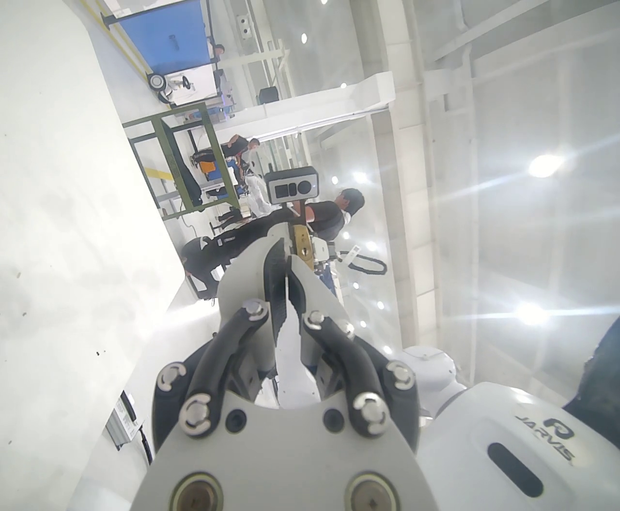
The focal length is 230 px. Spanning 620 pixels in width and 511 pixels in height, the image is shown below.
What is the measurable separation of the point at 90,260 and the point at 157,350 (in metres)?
1.530

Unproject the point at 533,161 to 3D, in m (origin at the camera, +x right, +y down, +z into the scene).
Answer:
(2.262, -0.907, 2.005)

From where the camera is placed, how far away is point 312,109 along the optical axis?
331.4 cm

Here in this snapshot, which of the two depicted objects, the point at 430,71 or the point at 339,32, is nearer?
the point at 430,71

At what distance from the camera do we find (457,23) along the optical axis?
7.539 ft

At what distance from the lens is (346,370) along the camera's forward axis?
0.071 meters

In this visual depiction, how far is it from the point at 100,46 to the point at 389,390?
333.5 centimetres

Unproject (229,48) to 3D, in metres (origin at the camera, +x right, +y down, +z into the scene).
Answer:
(-1.139, -3.748, 3.932)

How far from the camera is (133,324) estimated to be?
32.4 cm

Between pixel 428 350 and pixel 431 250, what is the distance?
4079 mm

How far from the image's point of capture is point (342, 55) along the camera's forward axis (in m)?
3.748

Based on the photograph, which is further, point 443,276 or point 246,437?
point 443,276

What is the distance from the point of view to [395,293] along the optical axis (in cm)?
450.7

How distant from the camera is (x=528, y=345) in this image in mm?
2592

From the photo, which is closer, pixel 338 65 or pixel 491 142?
pixel 491 142

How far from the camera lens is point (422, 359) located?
50.0cm

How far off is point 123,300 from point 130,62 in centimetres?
396.2

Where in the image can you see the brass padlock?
(302, 242)
